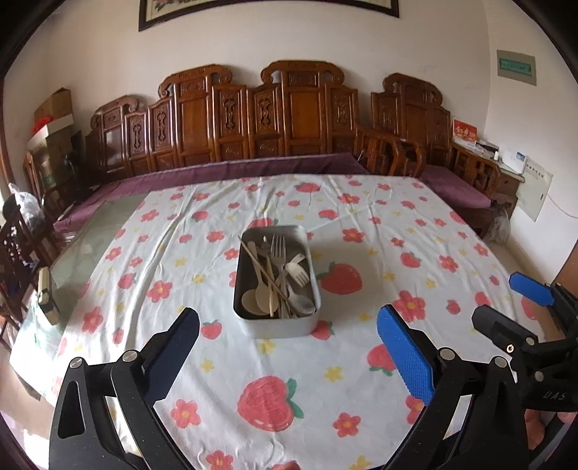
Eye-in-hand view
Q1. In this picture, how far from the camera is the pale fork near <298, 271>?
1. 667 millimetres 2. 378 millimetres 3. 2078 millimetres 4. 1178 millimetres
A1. 2

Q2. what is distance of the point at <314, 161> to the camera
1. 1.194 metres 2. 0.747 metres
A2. 1

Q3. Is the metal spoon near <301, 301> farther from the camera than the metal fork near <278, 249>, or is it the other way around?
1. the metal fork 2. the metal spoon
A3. 1

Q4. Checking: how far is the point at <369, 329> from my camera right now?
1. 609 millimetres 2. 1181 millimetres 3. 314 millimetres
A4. 3

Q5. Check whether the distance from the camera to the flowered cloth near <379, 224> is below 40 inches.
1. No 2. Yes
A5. 2

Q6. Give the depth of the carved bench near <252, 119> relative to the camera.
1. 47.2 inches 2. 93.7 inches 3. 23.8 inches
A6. 1

